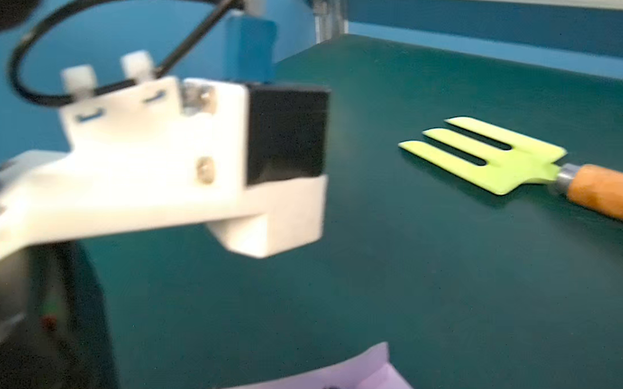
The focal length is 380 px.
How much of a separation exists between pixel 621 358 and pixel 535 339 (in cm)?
3.1

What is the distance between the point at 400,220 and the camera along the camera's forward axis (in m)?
0.27

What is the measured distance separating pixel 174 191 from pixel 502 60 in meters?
0.48

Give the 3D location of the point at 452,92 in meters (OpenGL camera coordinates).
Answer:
(0.140, 0.098, -0.419)

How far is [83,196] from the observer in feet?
0.25

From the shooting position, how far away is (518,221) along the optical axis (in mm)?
259

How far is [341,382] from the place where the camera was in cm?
17.8

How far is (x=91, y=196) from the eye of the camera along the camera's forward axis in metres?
0.08

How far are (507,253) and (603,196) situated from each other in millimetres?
63

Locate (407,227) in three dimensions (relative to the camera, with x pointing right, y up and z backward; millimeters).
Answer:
(60, -20, -263)

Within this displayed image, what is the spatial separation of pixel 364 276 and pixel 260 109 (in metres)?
0.15

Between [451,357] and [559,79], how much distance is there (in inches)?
13.30

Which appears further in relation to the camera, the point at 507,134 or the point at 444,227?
the point at 507,134

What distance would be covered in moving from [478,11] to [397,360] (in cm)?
41.2

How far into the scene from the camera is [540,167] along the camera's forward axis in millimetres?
291

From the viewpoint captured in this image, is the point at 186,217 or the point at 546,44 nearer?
the point at 186,217

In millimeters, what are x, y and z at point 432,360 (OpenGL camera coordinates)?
(54, -71, -187)

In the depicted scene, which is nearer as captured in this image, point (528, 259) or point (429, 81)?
point (528, 259)

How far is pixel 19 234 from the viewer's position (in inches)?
2.63

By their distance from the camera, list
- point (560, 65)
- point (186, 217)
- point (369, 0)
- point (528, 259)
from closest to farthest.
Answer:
point (186, 217) → point (528, 259) → point (560, 65) → point (369, 0)

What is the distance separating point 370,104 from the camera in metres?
0.42

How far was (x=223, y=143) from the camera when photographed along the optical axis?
0.323 ft

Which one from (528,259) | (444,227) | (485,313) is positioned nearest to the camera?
(485,313)
